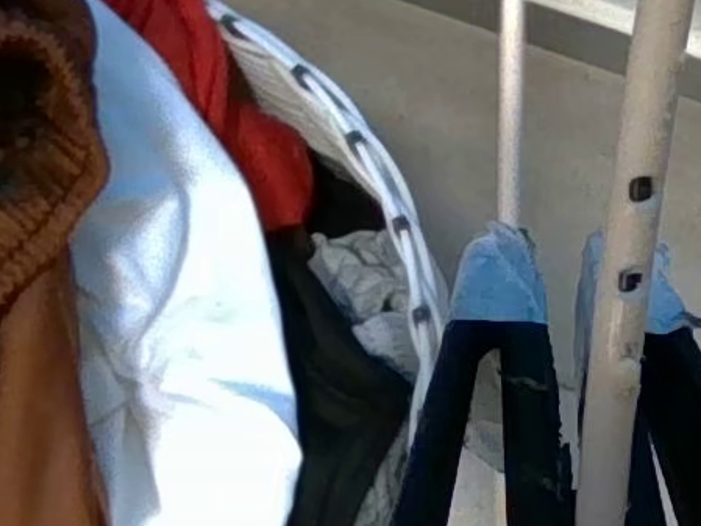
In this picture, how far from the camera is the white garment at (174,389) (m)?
Along the camera's viewing axis, the white garment at (174,389) is 0.409 meters out.
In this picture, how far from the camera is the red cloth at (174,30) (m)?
Along the camera's viewing axis, the red cloth at (174,30) is 0.426 meters out.
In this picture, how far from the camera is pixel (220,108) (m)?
Along the camera's viewing axis, pixel (220,108) is 0.446 meters out.
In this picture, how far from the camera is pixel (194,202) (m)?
Along the camera's viewing axis, pixel (194,202) is 0.423 meters out.
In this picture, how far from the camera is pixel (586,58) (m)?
Along the camera's viewing axis, pixel (586,58) is 0.737 meters out.
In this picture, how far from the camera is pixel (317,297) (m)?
Along the camera's viewing axis, pixel (317,297) is 0.449 meters out.
